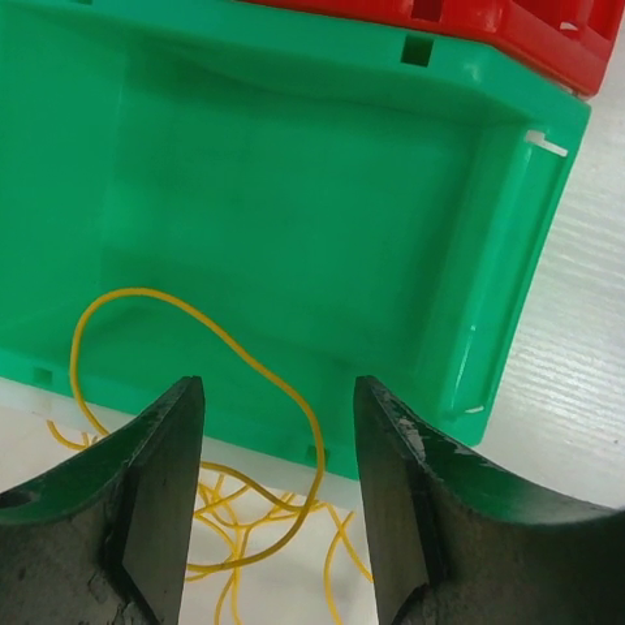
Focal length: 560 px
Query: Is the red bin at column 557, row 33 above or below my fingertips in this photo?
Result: In the photo, the red bin at column 557, row 33 is above the fingertips.
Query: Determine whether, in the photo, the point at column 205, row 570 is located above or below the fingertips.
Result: In the photo, the point at column 205, row 570 is below the fingertips.
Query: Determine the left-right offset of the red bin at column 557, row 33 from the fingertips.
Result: Close to 7cm right.
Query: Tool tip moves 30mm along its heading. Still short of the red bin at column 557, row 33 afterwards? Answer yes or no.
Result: yes
